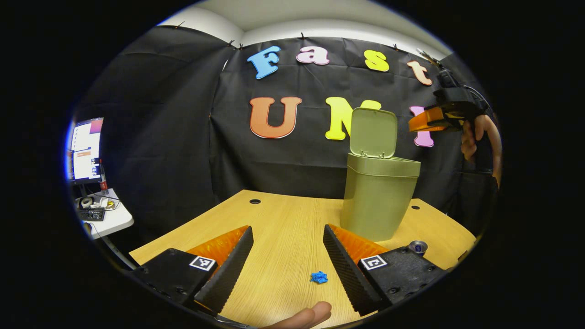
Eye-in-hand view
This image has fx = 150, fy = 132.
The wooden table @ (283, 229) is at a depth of 0.428 m.
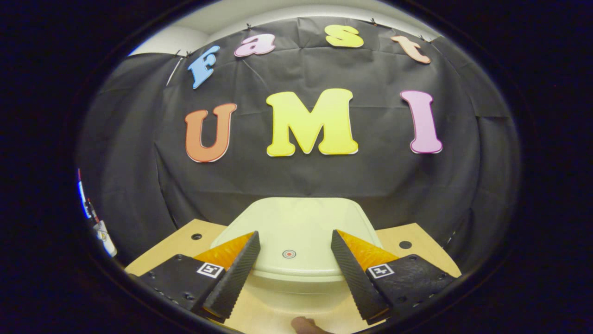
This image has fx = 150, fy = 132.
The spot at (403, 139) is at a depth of 0.442 m.
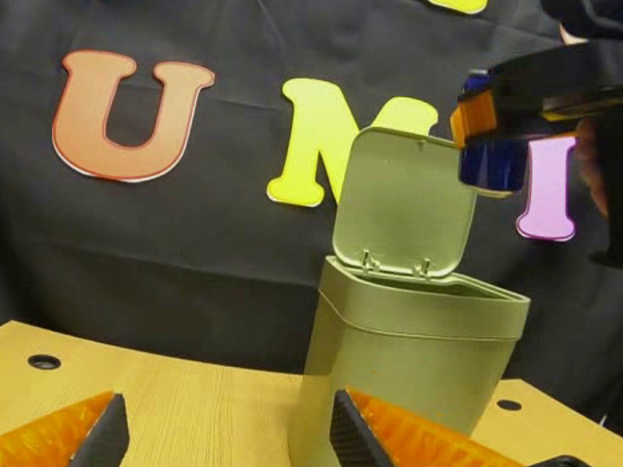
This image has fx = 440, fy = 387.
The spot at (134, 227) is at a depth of 0.725 m.
